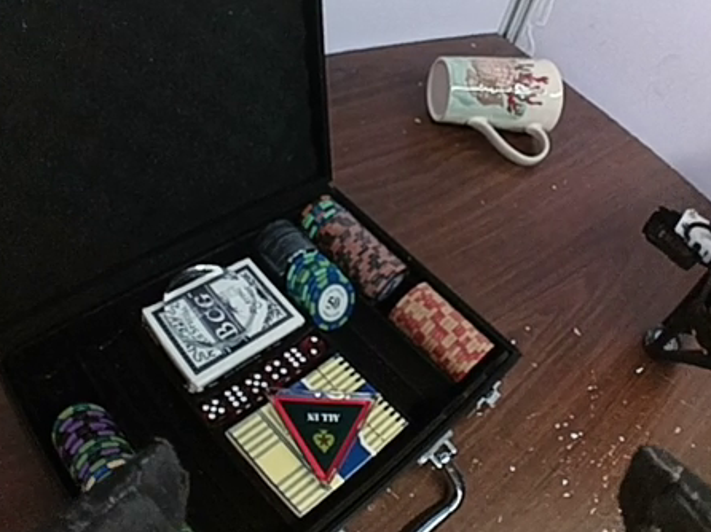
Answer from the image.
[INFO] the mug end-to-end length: 15.4 cm
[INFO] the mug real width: 9.8 cm
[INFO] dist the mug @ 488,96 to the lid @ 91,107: 41.0 cm
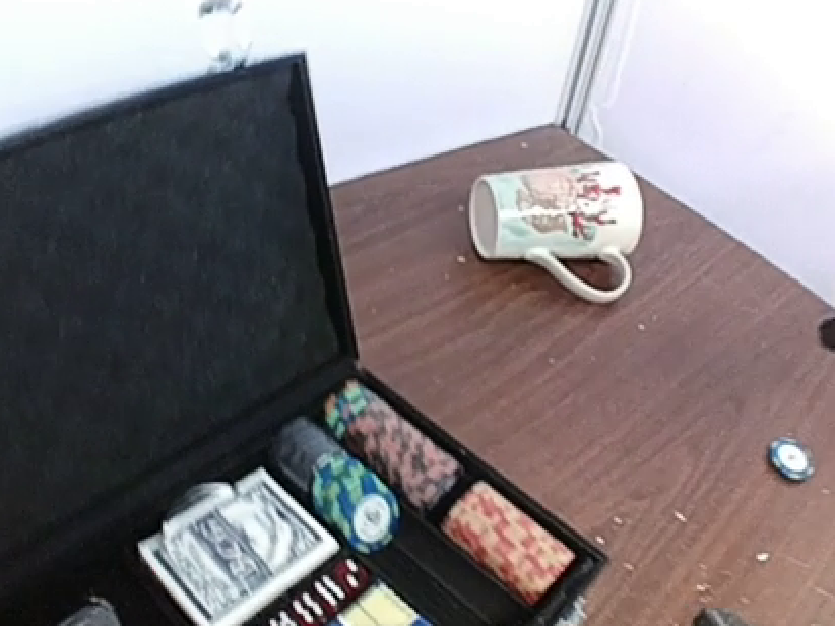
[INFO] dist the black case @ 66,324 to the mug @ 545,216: 40.1 cm
